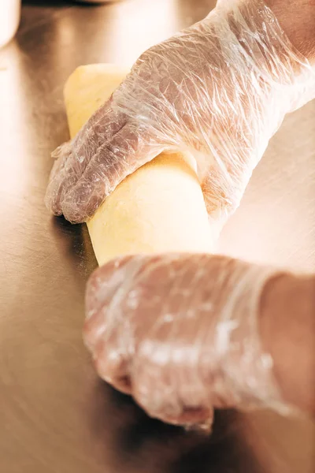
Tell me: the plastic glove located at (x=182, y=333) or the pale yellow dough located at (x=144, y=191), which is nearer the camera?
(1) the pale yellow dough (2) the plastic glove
2
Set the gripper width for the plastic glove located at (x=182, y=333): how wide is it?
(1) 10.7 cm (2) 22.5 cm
1
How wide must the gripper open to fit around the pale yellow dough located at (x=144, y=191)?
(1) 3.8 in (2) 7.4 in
1
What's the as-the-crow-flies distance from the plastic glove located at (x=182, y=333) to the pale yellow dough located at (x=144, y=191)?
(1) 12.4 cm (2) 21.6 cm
2
